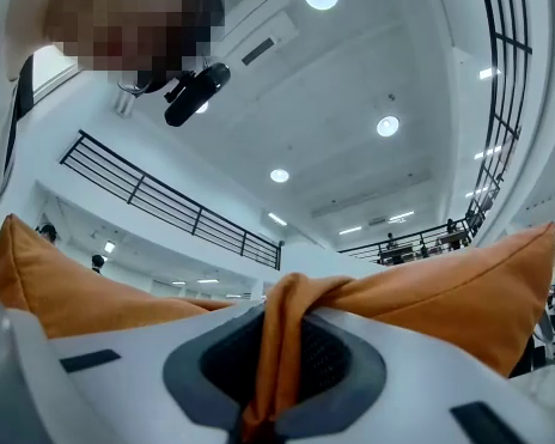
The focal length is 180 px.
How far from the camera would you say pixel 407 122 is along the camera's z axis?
154.16 inches

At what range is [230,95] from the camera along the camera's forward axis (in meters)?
3.837

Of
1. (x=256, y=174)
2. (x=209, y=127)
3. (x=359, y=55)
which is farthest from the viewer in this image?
(x=256, y=174)

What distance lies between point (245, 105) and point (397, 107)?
3.964m

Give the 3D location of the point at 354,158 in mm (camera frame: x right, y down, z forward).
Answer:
(2467, -2019, 5294)

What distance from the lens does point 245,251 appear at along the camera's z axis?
5.315 m

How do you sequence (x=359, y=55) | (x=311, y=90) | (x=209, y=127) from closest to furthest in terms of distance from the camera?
1. (x=359, y=55)
2. (x=311, y=90)
3. (x=209, y=127)

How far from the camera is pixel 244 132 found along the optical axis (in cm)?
473.2

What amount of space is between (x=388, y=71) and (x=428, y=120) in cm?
198.3

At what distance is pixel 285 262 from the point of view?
18.102ft

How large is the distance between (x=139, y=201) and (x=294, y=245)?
14.008 feet

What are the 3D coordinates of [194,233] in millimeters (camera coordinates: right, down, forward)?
(-1846, 277, 3842)

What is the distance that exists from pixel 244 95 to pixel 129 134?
293.2cm

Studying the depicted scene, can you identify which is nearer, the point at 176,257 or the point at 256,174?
the point at 176,257

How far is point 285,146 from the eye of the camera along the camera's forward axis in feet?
16.828

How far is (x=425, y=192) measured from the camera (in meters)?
6.032

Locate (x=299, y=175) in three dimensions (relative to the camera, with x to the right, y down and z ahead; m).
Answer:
(0.761, -1.612, 6.083)

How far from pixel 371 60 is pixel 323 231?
7.027 m

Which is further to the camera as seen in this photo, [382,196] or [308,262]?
[382,196]

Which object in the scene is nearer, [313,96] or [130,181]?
[130,181]

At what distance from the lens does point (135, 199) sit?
3.165 metres

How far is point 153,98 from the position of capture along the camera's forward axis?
3.476 m

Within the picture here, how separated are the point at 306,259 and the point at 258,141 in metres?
3.677
